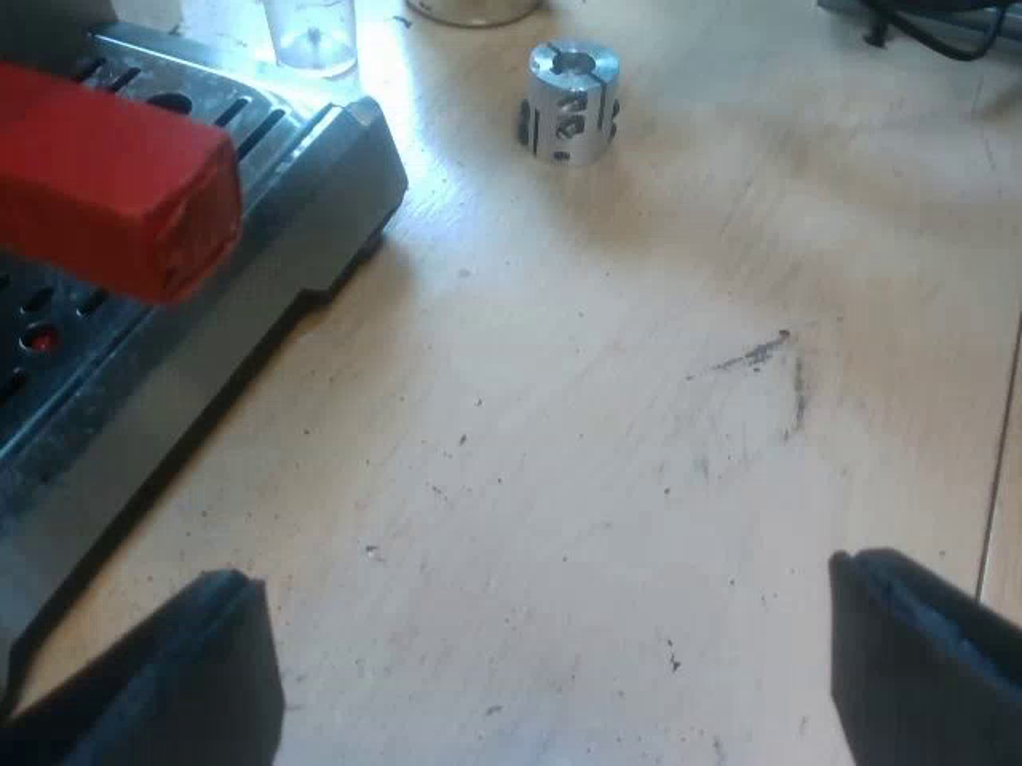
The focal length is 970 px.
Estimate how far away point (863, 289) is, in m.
0.399
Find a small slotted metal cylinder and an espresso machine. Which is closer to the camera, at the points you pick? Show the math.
Small slotted metal cylinder: at (569, 110), depth ≈ 42.2 cm
Espresso machine: at (107, 407), depth ≈ 27.7 cm
Compare the depths: 27.7 < 42.2
Closer to the camera: espresso machine
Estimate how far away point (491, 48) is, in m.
0.499
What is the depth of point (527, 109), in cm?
43.7
